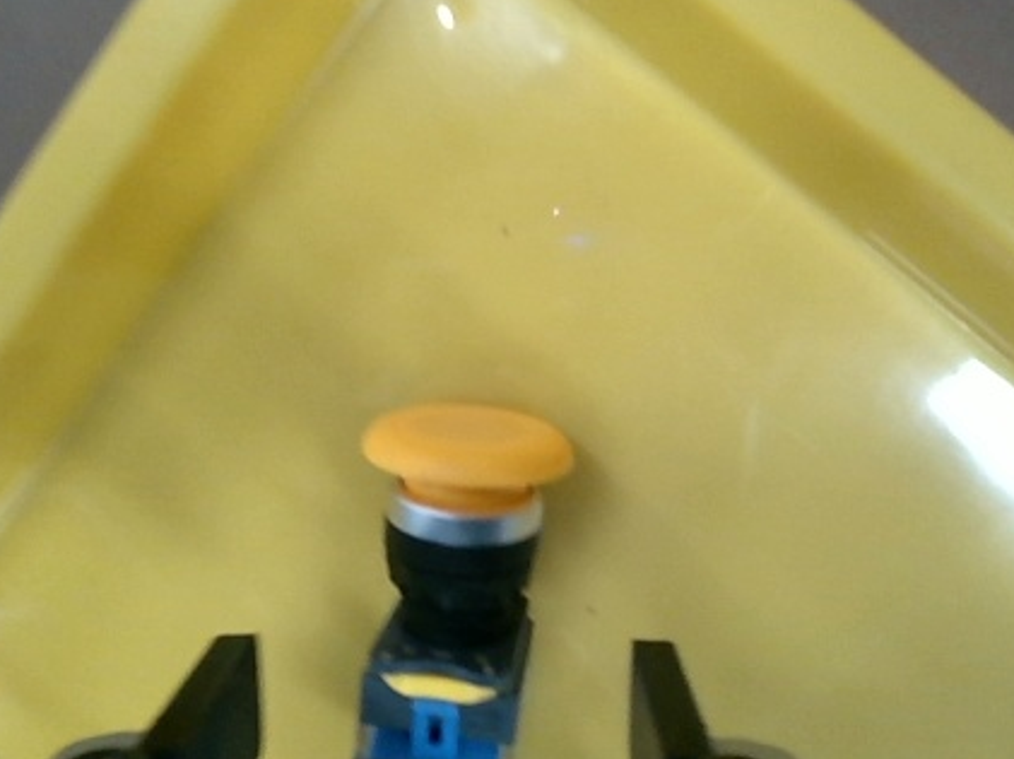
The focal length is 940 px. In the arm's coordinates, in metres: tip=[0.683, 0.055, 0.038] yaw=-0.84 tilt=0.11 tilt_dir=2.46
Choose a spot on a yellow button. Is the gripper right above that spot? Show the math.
Yellow button: pixel (451, 666)
Going straight down, the gripper lands at: (450, 682)
Error right in the picture ≈ 0.000 m
Error up in the picture ≈ 0.003 m
Picture right, in the arm's axes = (cos(yaw), sin(yaw)) = (cos(-0.84), sin(-0.84)) = (0.667, -0.745)
Picture up, in the arm's axes = (-sin(yaw), cos(yaw)) = (0.745, 0.667)
Move = error right * picture right + error up * picture up = 0.000 * (0.667, -0.745) + 0.003 * (0.745, 0.667) = (0.002, 0.002) m
Target = tip + move = (0.683, 0.055) + (0.002, 0.002) = (0.685, 0.057) m
Length of the move = sqrt(0.002^2 + 0.002^2) = 0.003 m
Lined up (within 0.02 m)? 0.003 < 0.02, so yes
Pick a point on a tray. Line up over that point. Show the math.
Tray: pixel (817, 169)
Going straight down, the gripper lands at: (450, 682)
Error right in the picture ≈ 0.065 m
Error up in the picture ≈ 0.089 m
Picture right, in the arm's axes = (cos(yaw), sin(yaw)) = (cos(-0.84), sin(-0.84)) = (0.667, -0.745)
Picture up, in the arm's axes = (-sin(yaw), cos(yaw)) = (0.745, 0.667)
Move = error right * picture right + error up * picture up = 0.065 * (0.667, -0.745) + 0.089 * (0.745, 0.667) = (0.110, 0.011) m
Target = tip + move = (0.683, 0.055) + (0.110, 0.011) = (0.793, 0.066) m
Length of the move = sqrt(0.110^2 + 0.011^2) = 0.111 m
Already lined up (within 0.02 m)? 0.111 >= 0.02, so no
